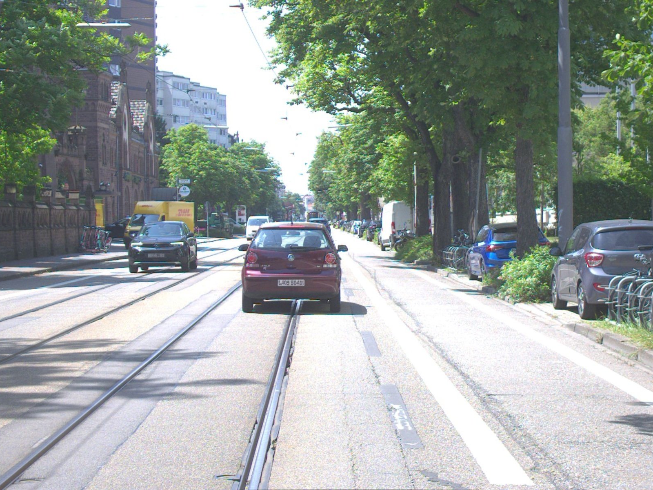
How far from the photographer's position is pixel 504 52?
28.2 metres

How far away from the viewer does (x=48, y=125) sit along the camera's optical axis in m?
52.7

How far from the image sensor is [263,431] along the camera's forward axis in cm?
1031

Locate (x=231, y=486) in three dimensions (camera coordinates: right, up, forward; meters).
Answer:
(-0.55, -1.39, 8.15)

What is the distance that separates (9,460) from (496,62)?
20.5 meters

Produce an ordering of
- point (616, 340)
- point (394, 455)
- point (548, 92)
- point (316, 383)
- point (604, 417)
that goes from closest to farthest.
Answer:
point (394, 455) < point (604, 417) < point (316, 383) < point (616, 340) < point (548, 92)

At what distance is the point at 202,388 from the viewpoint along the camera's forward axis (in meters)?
12.7

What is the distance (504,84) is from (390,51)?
1853cm

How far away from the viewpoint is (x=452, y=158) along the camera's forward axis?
51.0m

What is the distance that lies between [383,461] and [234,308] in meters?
14.9

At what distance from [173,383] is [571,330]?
7.82 metres

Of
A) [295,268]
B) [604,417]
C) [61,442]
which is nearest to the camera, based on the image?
[61,442]

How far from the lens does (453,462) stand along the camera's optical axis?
29.0ft

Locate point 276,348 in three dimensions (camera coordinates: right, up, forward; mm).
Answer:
(-589, -1196, 16322)

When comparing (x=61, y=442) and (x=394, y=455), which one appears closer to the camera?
(x=394, y=455)

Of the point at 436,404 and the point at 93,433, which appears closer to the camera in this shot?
the point at 93,433

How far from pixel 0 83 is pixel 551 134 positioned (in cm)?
2581

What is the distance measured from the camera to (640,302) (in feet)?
56.0

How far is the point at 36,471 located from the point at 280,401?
3412 millimetres

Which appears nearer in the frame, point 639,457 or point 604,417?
point 639,457

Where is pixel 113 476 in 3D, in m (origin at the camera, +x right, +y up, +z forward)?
(-1.28, -1.38, 8.40)

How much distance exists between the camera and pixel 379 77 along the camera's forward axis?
2050 inches

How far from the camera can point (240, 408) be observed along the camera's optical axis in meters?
11.3
